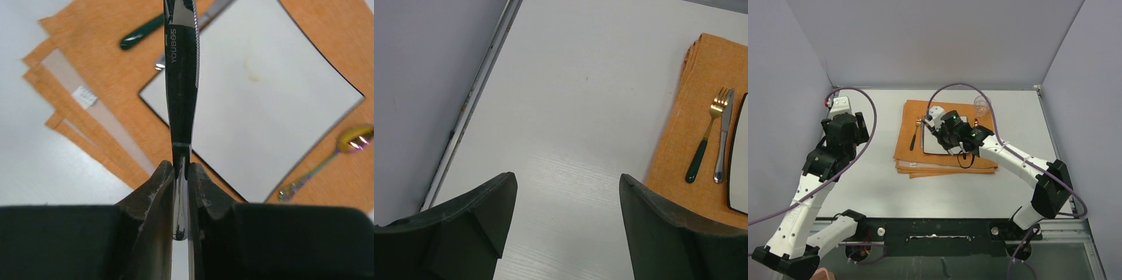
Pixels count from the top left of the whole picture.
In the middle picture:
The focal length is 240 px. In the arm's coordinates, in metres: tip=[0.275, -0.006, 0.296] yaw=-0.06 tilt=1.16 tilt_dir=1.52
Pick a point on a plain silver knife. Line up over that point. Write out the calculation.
Plain silver knife: pixel (721, 139)
Spot straight below the gripper: (578, 202)
Error right in the image ≈ 0.256 m
Error up in the image ≈ 0.111 m
Image right, in the arm's axes = (cos(yaw), sin(yaw)) = (cos(-0.06), sin(-0.06)) = (0.998, -0.060)
Image up, in the arm's axes = (-sin(yaw), cos(yaw)) = (0.060, 0.998)
Move = error right × image right + error up × image up = 0.256 × (0.998, -0.060) + 0.111 × (0.060, 0.998) = (0.262, 0.095) m
Target = tip + move = (0.275, -0.006) + (0.262, 0.095) = (0.537, 0.089) m
Distance to move = √(0.262² + 0.095²) = 0.279 m
Already lined up (within 0.02 m)? 0.279 ≥ 0.02, so no
